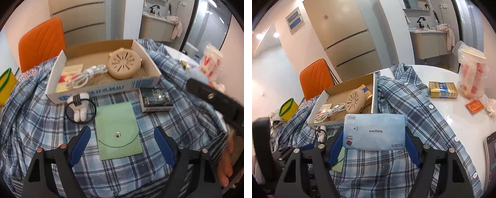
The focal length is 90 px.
Q: Who is nearer to the camera, point (406, 49) or the clamped wipes pack at (374, 133)? Reply in plain English.
A: Pretty sure it's the clamped wipes pack at (374, 133).
Q: How far from the camera would you say the shirt at (412, 107) is (meters)? A rough figure will do. Reply in plain English.
A: 0.18 m, roughly.
Q: Next, the distance between the shirt at (412, 107) and the clamped wipes pack at (374, 133). (in meters) A rough figure will do. Reply in plain English.
A: I'd say 0.12 m.
Q: Order point (412, 154) and point (419, 62) by distance to the camera: which is closest? Reply in plain English.
A: Point (412, 154) is nearer.
Q: What's the depth of point (413, 96) in this frame (meters)? A rough figure will do. Reply in plain English.
A: Looks like 0.22 m.
Q: From where this photo was taken, how far away is point (384, 89) (meters)? A rough figure will do. Reply in plain English.
A: About 0.26 m from the camera.
Q: Point (406, 49) to point (312, 99), how far (meters)? A rough figure will do. Reply in plain English.
A: 1.14 m
Q: How far away does point (312, 99) sit from the point where this was shot (meters)? A rough figure will do. Reply in plain English.
A: It's 0.45 m away.
